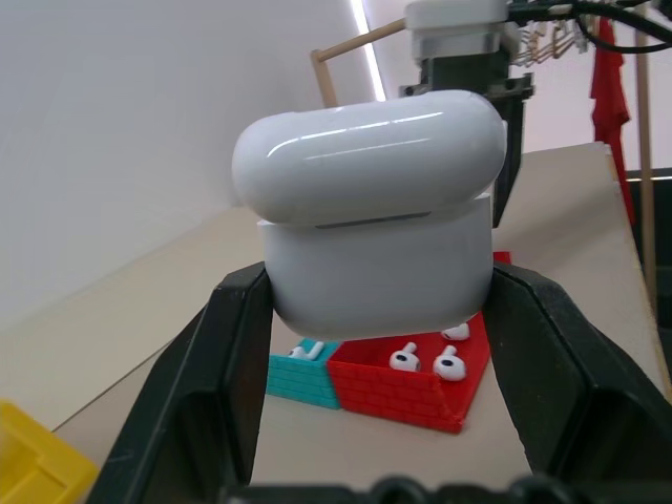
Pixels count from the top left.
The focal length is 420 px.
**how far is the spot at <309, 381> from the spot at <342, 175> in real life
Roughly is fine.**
0.20 m

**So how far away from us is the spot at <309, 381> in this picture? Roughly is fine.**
0.25 m

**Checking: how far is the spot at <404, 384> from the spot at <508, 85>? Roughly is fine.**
0.17 m

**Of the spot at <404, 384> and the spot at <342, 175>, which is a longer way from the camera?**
the spot at <404, 384>

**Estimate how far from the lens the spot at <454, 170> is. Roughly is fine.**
0.07 m

